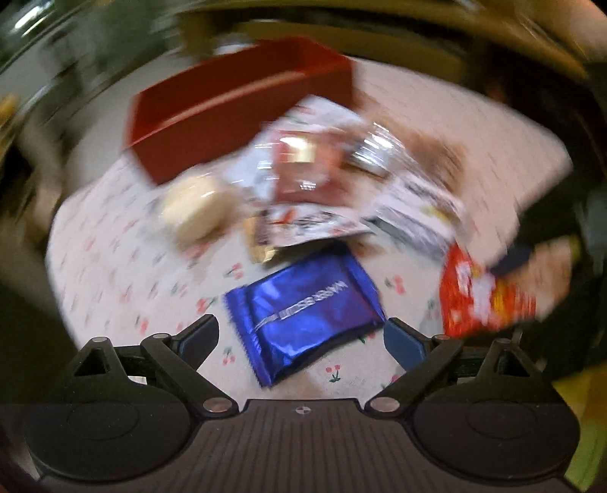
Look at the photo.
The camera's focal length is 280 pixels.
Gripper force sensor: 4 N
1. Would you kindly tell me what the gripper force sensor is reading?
The gripper force sensor reads 4 N.
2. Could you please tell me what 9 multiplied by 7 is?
It is 63.
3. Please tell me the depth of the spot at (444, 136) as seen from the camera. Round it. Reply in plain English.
It's roughly 12 inches from the lens.
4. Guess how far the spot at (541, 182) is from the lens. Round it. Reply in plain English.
Approximately 10 inches.
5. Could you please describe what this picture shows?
A black two-fingered gripper is held over a table with a cherry-patterned white cloth, on which there are a shiny blue packet, several other wrapped packets, a pale rounded item and an open reddish-brown box.
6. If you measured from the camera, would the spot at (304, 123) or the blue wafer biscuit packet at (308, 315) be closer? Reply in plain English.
The blue wafer biscuit packet at (308, 315), it seems.
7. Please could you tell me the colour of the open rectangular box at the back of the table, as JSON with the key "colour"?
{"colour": "reddish-brown"}
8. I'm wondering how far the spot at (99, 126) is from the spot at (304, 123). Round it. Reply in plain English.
Straight line: 64 inches.
